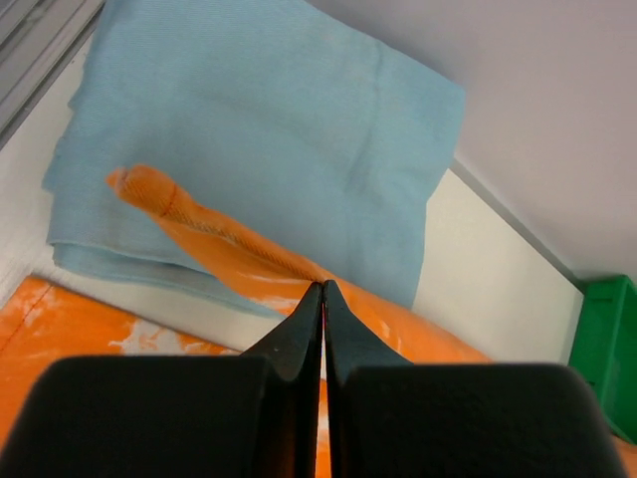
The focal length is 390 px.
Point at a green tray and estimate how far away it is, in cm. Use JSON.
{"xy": [604, 346], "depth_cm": 60.8}
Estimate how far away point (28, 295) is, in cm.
24.5
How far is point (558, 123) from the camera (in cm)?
41.3
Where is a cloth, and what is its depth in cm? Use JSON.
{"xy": [302, 128], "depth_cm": 33.4}
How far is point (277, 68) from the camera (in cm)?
31.9
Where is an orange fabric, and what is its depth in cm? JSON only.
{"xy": [50, 324], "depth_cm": 25.3}
